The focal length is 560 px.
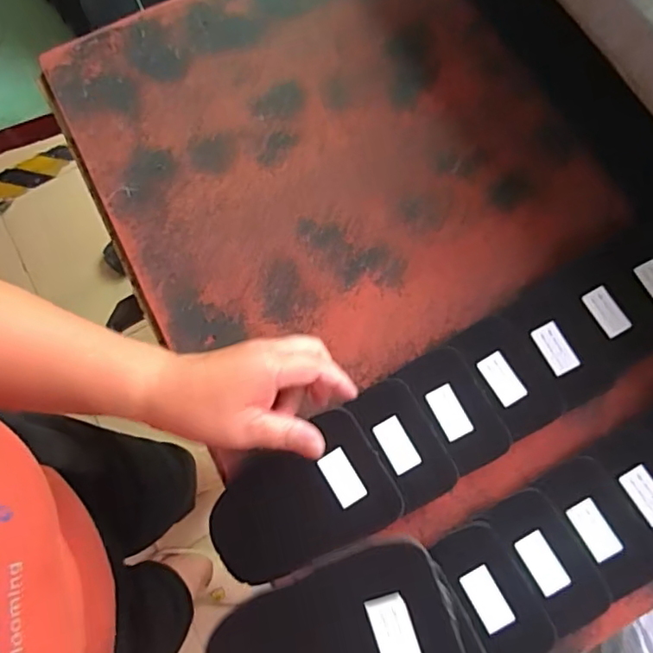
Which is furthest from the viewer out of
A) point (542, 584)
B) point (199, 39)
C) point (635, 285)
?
point (199, 39)

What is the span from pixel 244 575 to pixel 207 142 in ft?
1.29

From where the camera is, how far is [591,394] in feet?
1.48

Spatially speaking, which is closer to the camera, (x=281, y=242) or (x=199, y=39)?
(x=281, y=242)

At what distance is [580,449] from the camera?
1.453 feet

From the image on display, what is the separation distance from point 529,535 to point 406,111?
40.1 cm

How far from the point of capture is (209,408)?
0.37 m

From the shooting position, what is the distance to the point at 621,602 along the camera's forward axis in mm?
416

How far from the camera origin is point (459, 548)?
42.1 cm

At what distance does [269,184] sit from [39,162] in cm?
123.9

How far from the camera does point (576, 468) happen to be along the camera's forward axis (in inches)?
17.22

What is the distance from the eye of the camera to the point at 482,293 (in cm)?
49.6

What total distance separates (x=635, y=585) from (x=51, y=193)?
5.028ft

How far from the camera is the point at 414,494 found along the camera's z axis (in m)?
0.43

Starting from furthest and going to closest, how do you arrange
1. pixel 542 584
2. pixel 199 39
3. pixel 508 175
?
pixel 199 39 → pixel 508 175 → pixel 542 584

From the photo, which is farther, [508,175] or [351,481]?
[508,175]

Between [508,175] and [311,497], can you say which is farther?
[508,175]

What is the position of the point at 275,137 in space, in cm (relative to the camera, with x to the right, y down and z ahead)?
(-5.1, -18.6, 55.5)

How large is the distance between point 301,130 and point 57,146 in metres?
1.21

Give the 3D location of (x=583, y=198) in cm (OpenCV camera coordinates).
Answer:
(23.8, -11.9, 52.2)

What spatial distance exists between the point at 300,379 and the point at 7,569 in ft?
0.64

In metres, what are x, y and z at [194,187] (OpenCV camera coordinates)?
(-0.126, -0.132, 0.538)

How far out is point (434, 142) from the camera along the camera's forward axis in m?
0.55
